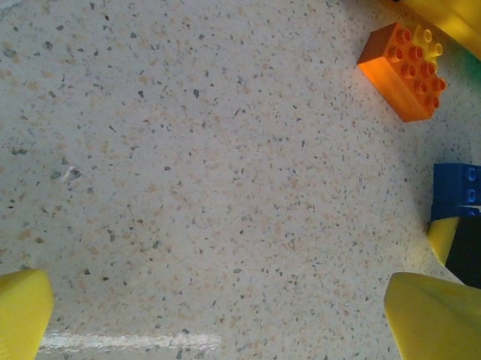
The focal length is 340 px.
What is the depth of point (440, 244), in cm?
23.4
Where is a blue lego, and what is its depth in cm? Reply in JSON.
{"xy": [461, 185], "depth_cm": 24.8}
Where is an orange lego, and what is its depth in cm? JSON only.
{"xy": [394, 64], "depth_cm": 21.3}
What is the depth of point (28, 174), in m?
0.129
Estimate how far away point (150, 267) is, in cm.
15.2
